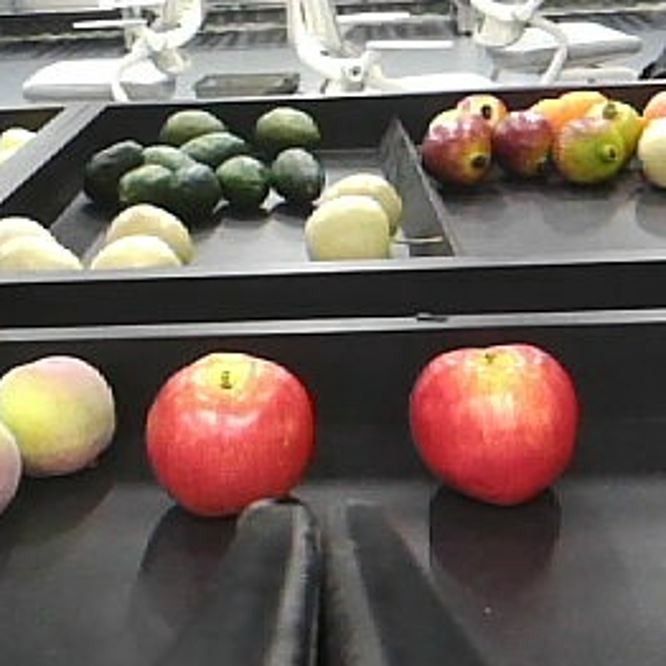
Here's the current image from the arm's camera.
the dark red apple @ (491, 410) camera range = 27.6 inches
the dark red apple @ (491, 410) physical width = 3.7 inches
